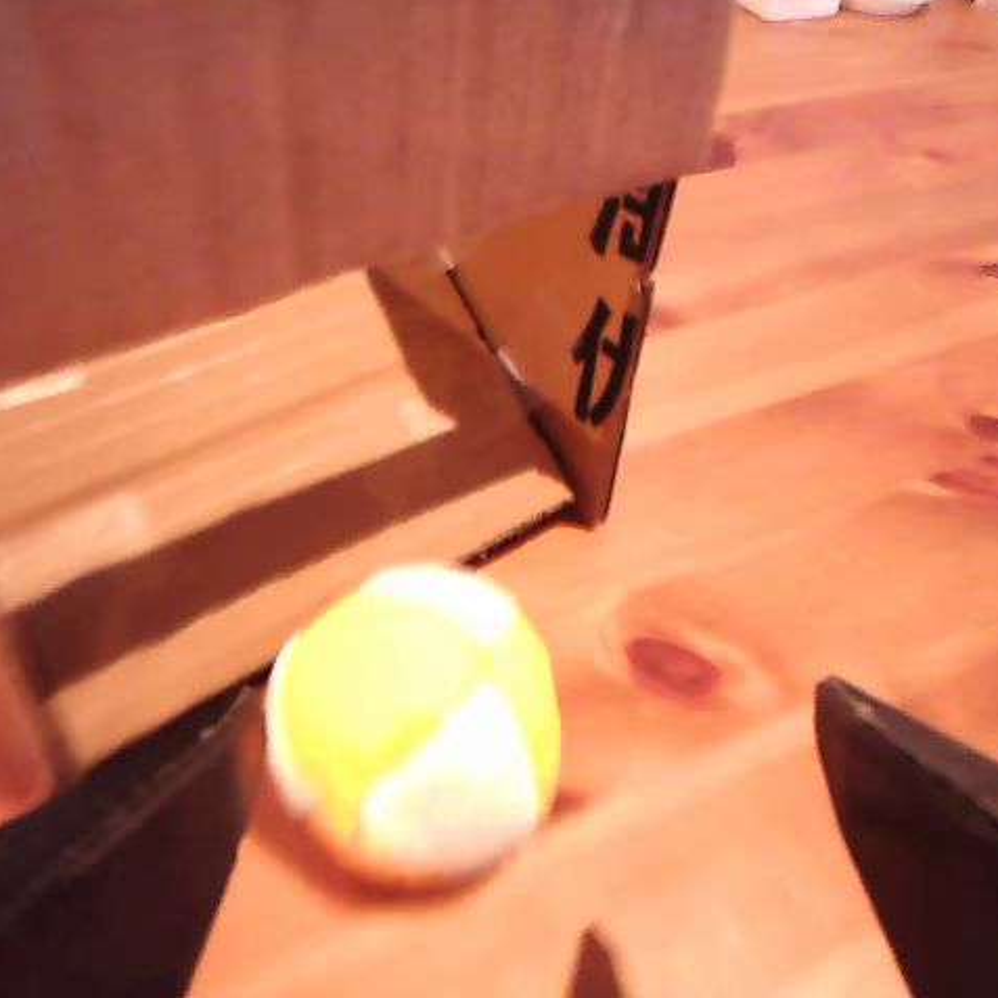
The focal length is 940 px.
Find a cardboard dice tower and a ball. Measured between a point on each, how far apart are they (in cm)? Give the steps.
Cardboard dice tower: at (166, 208), depth ≈ 12.3 cm
Ball: at (413, 710), depth ≈ 16.5 cm
Gap in the image plane ≈ 8.0 cm
Depth gap = 16.5 − 12.3 = 4.2 cm
Total distance = √(gap in the image plane² + depth gap²) = √(8.0² + 4.2²) = 9.0 cm
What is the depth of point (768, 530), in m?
0.251
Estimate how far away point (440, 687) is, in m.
0.167
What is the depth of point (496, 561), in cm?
23.7
